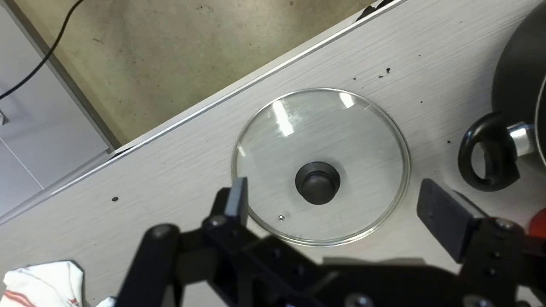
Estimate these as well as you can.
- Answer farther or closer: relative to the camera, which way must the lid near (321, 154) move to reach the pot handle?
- Closer
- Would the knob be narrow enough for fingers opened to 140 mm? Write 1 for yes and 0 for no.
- 1
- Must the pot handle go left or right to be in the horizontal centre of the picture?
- Left
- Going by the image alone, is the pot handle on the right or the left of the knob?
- Right
